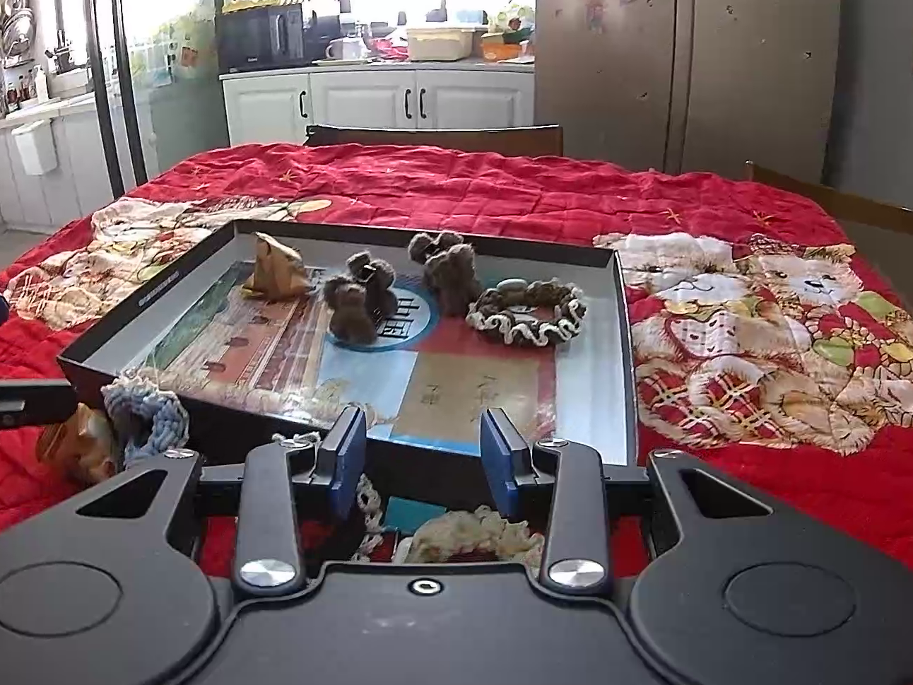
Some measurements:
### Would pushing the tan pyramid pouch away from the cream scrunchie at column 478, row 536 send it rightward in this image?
No

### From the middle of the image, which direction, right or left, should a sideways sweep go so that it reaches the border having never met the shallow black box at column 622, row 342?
Left

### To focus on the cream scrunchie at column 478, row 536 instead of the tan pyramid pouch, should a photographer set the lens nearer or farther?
Nearer

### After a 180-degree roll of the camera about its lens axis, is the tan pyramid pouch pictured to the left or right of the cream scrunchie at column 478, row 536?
Right

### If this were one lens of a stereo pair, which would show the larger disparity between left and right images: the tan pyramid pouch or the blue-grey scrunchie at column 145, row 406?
The blue-grey scrunchie

